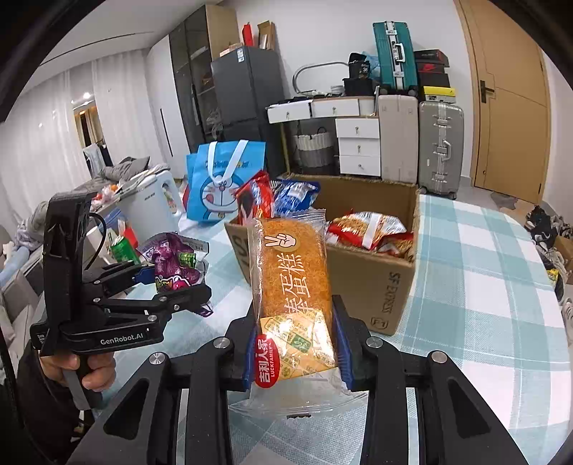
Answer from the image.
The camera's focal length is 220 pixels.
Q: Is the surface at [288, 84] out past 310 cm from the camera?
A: No
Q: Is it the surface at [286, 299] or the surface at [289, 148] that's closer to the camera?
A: For the surface at [286, 299] versus the surface at [289, 148], closer to the camera is the surface at [286, 299].
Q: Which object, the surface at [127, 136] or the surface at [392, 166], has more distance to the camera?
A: Comparing how far the surface at [127, 136] and the surface at [392, 166] are from the camera, the farther is the surface at [127, 136].
